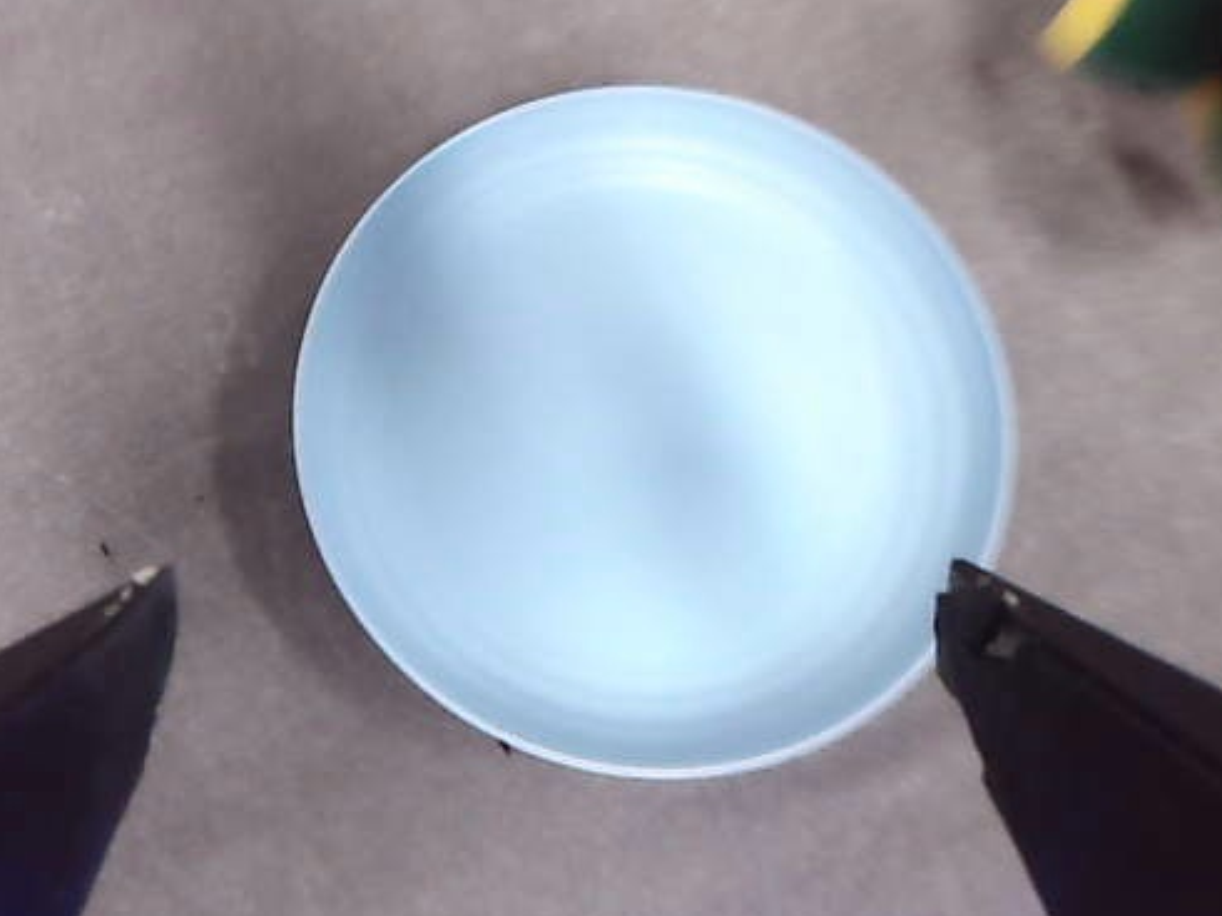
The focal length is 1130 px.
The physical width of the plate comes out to 0.202m.
